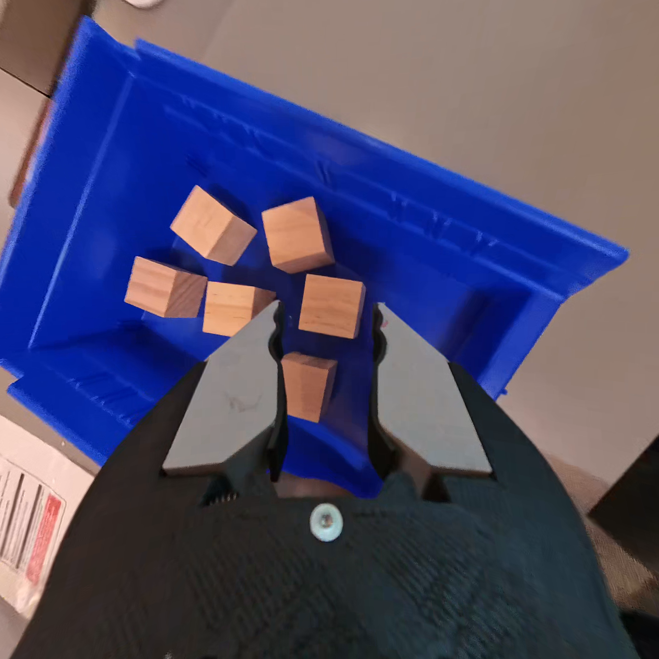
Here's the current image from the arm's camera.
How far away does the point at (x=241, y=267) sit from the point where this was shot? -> 24.2 centimetres.
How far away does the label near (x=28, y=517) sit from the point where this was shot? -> 31.5 centimetres.
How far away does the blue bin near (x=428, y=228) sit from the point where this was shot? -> 15.7 centimetres.
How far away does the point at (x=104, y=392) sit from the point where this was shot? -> 19.7 centimetres.
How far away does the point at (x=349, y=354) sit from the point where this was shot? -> 22.7 centimetres.
